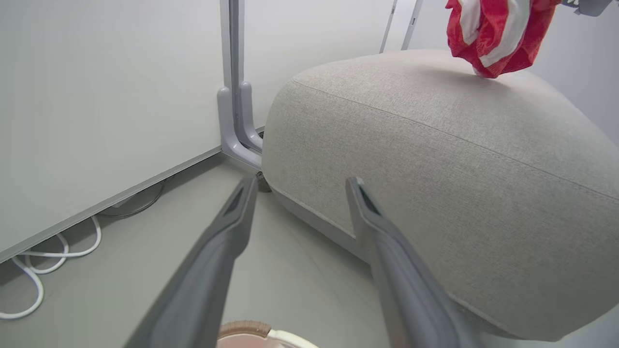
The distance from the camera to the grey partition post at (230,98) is 620 mm.
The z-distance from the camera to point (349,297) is 445 mm.
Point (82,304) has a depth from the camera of 373 mm.
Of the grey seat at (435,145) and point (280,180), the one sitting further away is point (280,180).
